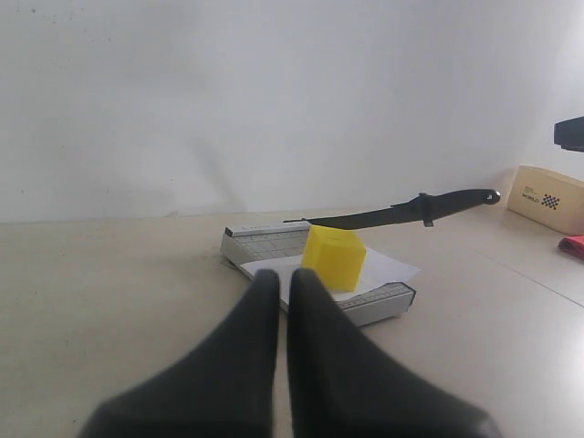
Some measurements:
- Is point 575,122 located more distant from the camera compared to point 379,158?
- no
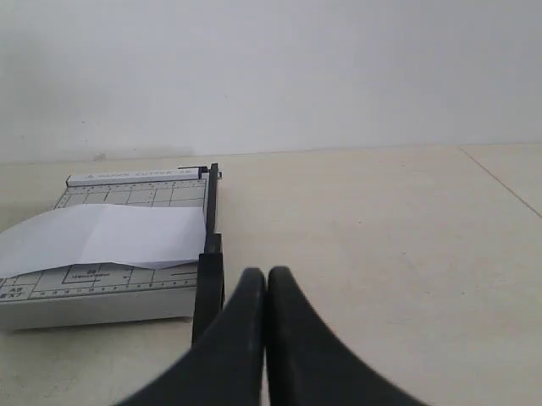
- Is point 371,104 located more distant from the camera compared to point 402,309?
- yes
